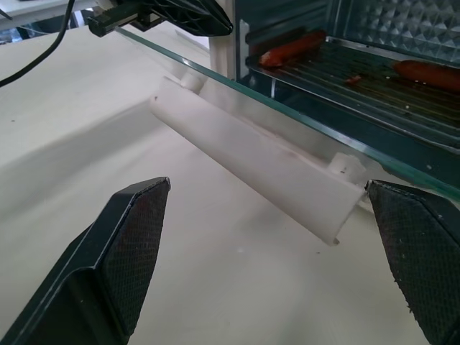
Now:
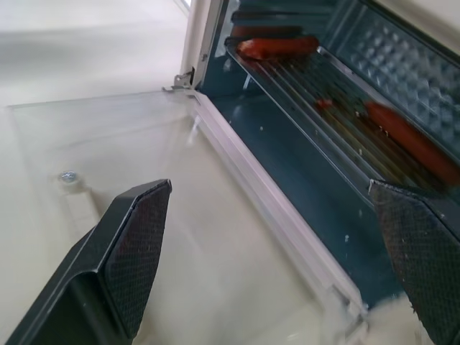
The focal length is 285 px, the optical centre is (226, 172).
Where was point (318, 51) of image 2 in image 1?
[327, 40]
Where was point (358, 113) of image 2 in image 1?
[389, 77]
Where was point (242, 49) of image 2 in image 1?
[263, 62]
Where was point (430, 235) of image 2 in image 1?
on the gripper
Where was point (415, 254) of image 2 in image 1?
on the gripper
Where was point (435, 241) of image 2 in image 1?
on the gripper
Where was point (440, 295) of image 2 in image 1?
on the gripper
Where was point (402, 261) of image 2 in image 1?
on the gripper
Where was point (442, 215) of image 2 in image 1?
on the gripper
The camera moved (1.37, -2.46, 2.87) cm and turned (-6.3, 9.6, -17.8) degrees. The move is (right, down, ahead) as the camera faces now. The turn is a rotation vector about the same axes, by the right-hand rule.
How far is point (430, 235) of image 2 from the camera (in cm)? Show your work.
Match in image 1: it moves with the camera, so can't triangulate
Depth ≈ 6.9 cm
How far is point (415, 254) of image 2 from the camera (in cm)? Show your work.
Match in image 1: it moves with the camera, so can't triangulate
Depth ≈ 7.4 cm
